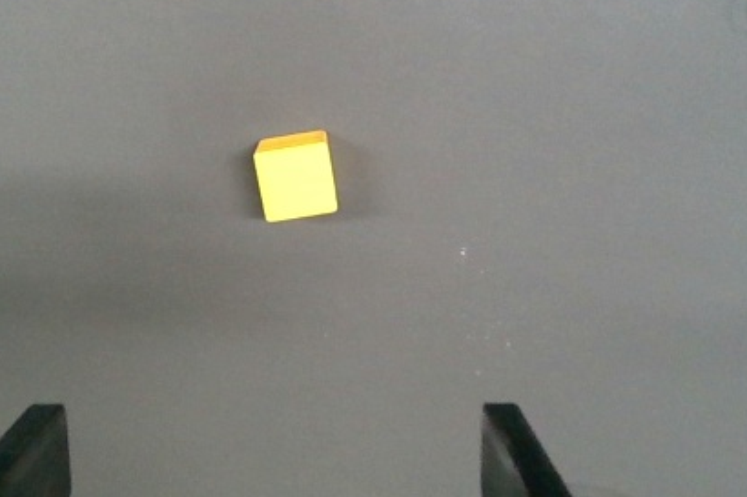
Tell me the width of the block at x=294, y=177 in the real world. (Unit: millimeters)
52 millimeters
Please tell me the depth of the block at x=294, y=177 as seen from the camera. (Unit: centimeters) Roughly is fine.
48 centimeters
